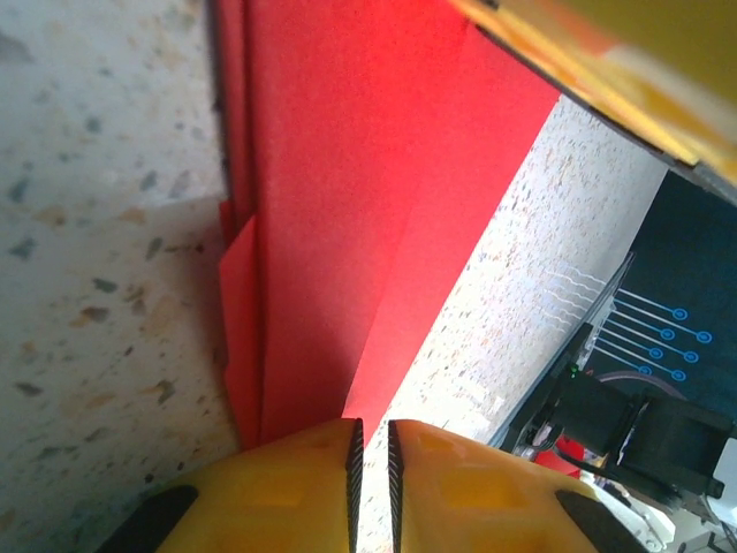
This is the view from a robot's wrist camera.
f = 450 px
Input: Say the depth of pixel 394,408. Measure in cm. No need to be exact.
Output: 13
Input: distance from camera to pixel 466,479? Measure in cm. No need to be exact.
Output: 7
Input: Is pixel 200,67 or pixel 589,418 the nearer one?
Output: pixel 200,67
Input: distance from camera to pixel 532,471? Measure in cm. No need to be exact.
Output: 7
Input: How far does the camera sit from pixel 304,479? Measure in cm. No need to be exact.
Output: 7
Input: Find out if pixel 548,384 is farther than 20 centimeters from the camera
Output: Yes
